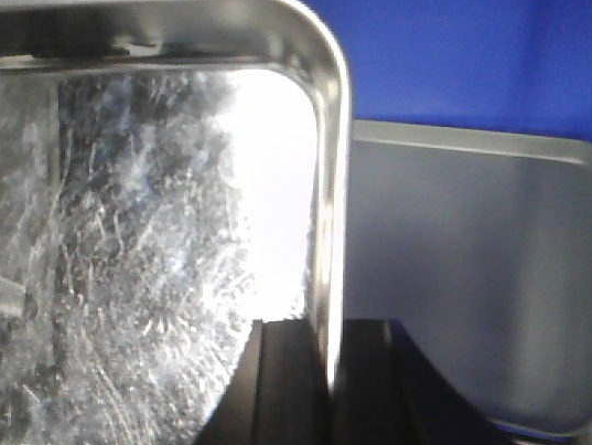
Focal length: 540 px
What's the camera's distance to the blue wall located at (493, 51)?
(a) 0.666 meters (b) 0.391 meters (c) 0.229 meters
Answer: (b) 0.391 meters
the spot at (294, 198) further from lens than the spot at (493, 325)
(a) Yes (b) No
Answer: (b) No
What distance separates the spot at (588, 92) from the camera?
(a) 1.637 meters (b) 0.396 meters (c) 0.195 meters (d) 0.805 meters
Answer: (b) 0.396 meters
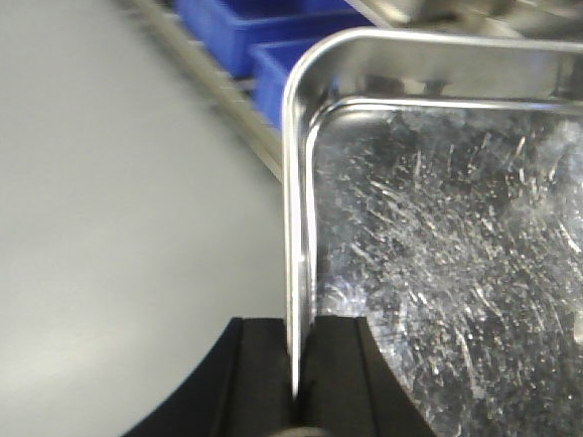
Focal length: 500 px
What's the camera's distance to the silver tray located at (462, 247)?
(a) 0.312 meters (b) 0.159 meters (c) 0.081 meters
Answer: (b) 0.159 meters
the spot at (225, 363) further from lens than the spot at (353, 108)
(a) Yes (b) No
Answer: (b) No
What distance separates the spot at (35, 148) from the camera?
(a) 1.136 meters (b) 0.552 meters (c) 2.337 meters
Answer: (a) 1.136 meters
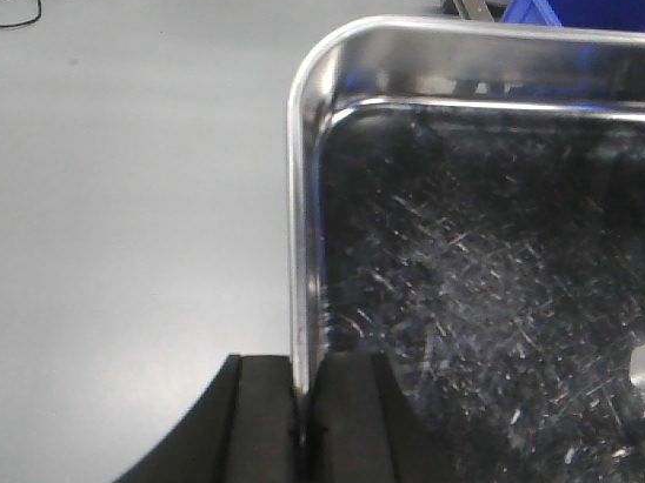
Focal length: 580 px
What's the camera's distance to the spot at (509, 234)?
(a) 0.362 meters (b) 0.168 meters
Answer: (b) 0.168 meters
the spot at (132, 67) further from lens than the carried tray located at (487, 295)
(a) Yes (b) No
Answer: (a) Yes
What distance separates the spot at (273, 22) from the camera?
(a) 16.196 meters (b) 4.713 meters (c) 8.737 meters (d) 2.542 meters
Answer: (d) 2.542 meters
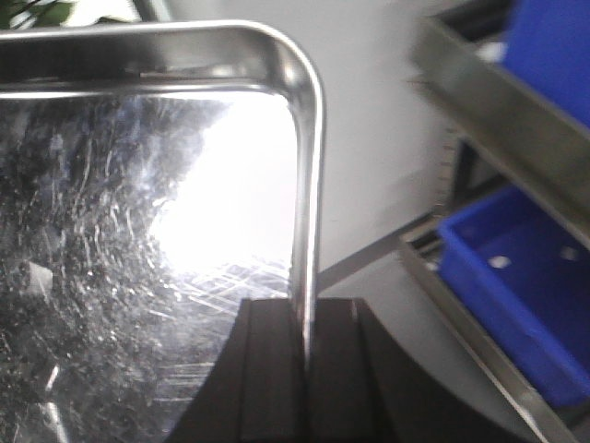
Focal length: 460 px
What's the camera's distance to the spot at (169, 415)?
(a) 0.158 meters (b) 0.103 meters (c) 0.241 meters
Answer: (a) 0.158 meters
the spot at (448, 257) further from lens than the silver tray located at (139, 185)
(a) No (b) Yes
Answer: (b) Yes
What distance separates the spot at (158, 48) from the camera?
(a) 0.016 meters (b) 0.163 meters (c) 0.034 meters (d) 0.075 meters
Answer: (b) 0.163 meters
